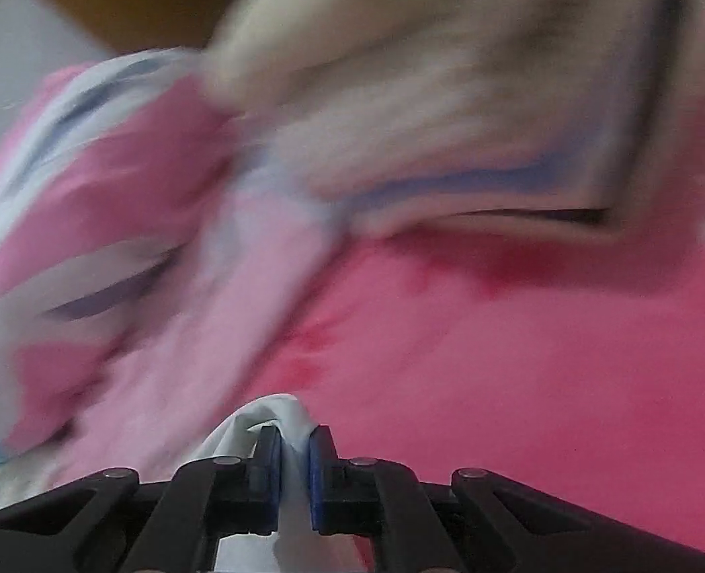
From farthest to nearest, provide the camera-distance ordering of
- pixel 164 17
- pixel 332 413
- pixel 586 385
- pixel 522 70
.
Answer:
1. pixel 164 17
2. pixel 332 413
3. pixel 586 385
4. pixel 522 70

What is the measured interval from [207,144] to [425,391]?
0.54 m

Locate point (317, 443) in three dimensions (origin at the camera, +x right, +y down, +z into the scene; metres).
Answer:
(-0.008, 0.036, 0.112)

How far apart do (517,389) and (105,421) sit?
1.758ft

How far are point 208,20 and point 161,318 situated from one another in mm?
2074

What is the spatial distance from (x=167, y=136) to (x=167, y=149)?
0.02m

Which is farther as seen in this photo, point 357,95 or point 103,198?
point 103,198

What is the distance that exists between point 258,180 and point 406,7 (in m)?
0.46

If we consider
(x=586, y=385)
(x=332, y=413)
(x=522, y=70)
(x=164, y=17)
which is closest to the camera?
(x=522, y=70)

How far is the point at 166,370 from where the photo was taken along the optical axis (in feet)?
1.74

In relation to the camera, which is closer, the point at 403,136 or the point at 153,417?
the point at 403,136

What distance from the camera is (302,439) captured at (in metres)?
0.12

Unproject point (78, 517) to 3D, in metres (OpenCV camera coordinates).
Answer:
(-0.042, 0.036, 0.064)

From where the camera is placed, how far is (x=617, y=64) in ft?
0.60

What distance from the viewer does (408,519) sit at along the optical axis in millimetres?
73

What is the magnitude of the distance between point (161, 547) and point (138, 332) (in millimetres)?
635

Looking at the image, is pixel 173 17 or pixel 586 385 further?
pixel 173 17

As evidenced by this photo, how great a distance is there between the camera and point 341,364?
1.212ft

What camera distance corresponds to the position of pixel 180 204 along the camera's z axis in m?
0.64

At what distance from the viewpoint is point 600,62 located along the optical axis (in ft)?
0.58

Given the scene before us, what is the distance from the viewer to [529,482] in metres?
0.18

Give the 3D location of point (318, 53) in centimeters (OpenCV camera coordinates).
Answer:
(-1.3, -10.4, 20.6)

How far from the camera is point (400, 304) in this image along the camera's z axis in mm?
366
